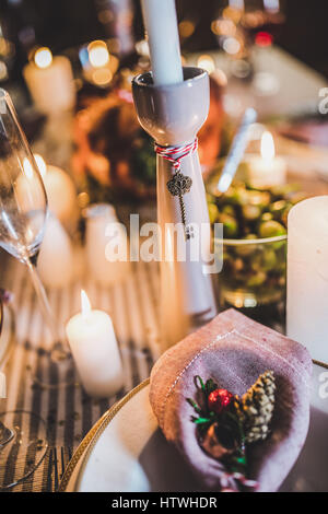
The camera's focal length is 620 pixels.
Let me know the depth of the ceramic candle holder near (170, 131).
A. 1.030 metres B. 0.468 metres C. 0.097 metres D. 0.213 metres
B. 0.468 metres
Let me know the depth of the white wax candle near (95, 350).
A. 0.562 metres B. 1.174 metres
A. 0.562 metres
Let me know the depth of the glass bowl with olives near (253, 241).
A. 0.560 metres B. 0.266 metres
A. 0.560 metres
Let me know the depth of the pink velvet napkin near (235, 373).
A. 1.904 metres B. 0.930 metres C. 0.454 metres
C. 0.454 metres
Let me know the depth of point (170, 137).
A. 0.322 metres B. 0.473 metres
B. 0.473 metres
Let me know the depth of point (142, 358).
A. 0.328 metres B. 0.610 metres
B. 0.610 metres
